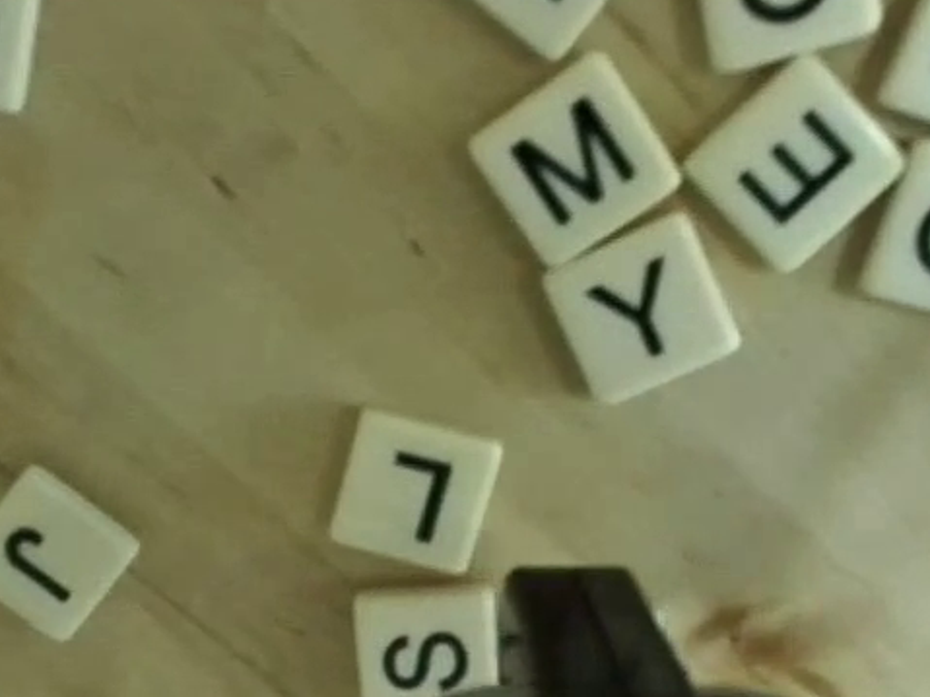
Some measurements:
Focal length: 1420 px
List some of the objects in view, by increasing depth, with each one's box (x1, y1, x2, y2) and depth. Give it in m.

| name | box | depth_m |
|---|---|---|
| white letter tile | [685, 58, 905, 272] | 0.166 |
| white letter tile | [470, 52, 681, 266] | 0.168 |
| white letter tile | [546, 212, 742, 404] | 0.174 |
| white letter tile | [330, 410, 503, 573] | 0.185 |

